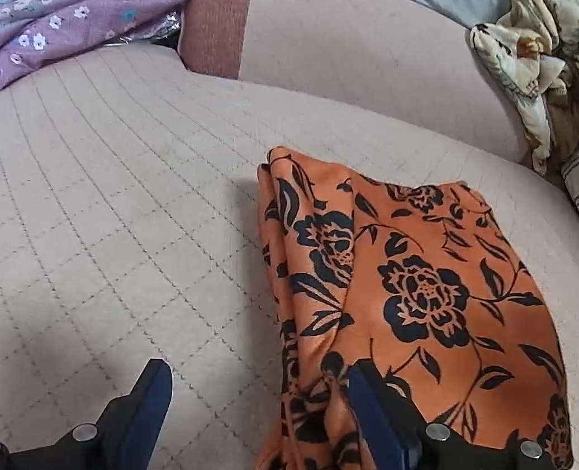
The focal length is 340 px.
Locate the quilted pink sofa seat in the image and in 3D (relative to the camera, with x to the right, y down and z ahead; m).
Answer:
[36, 239], at (-0.187, -0.002, 0.205)

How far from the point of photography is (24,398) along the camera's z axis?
0.13 meters

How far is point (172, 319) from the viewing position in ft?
0.66

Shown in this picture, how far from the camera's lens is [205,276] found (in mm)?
234

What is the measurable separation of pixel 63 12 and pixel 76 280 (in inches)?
17.77

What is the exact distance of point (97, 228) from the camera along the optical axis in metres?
0.23

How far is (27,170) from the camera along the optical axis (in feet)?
0.81

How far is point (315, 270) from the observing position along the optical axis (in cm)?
18.9

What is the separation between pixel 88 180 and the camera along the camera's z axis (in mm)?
262

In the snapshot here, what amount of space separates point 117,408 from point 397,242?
0.657 ft

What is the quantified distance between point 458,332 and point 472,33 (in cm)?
67.3

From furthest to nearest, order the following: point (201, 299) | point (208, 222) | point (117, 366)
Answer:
point (208, 222) > point (201, 299) > point (117, 366)

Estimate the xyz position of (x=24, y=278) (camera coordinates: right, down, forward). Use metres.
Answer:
(-0.181, 0.025, 0.181)

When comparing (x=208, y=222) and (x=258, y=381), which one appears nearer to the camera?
(x=258, y=381)

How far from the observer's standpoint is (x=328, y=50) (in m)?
0.54

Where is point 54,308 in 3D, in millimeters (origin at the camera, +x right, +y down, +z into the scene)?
(-149, 44, 176)

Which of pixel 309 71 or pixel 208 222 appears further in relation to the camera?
pixel 309 71

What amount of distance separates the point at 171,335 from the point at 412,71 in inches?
24.05
